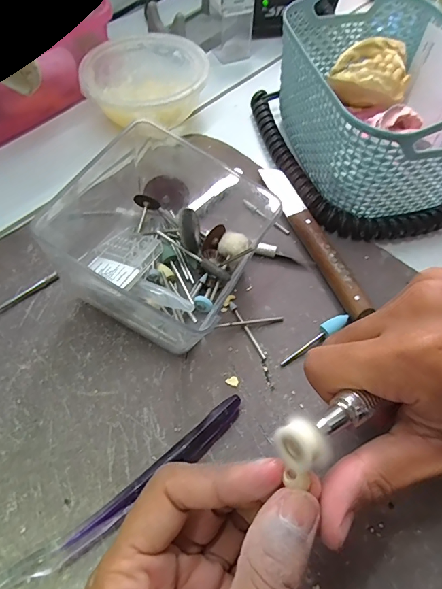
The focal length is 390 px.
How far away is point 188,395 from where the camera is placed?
217 mm

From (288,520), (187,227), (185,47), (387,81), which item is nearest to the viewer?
(288,520)

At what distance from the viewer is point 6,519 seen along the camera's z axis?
0.183 m

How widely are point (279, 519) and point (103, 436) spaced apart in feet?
0.363

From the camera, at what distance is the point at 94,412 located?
21.1 cm

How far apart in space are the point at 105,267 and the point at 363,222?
177mm

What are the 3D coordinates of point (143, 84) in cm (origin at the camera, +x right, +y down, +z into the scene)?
(-6.2, -16.6, 31.1)

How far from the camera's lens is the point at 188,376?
0.223 m

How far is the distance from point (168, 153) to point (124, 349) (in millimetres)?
118

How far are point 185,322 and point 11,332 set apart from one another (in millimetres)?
105

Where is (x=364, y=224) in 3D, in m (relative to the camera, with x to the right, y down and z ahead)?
(0.101, -0.049, 0.274)

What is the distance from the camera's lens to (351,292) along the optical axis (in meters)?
0.240

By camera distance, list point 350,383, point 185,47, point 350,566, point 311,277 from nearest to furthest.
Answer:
point 350,383, point 350,566, point 311,277, point 185,47

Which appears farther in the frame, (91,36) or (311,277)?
(91,36)

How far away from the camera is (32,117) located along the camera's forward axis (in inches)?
13.16

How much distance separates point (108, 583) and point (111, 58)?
0.355 m

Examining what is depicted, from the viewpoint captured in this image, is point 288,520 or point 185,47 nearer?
point 288,520

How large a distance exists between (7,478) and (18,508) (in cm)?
1.5

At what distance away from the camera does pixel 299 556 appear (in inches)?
4.86

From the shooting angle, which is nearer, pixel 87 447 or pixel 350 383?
pixel 350 383

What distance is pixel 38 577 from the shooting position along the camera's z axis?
17.0 centimetres

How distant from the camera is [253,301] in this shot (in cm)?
25.1

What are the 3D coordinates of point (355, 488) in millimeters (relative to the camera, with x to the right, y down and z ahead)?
(48, 69, 139)
